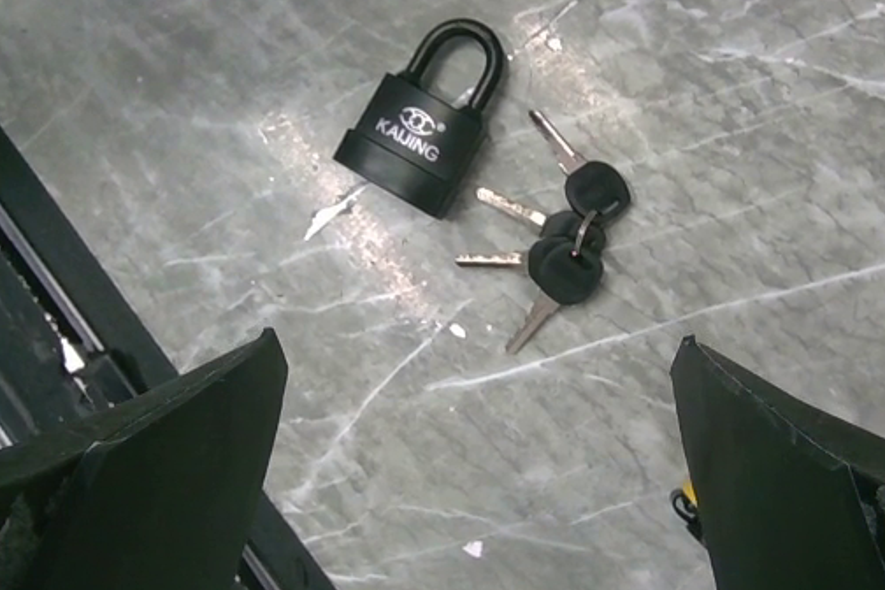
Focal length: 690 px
What's the along-axis gap between the gripper tips and the black padlock? I need it in inches.
6 in
Are you pointing at the black padlock closely enough that the miss is under 1 in? Answer yes or no.
No
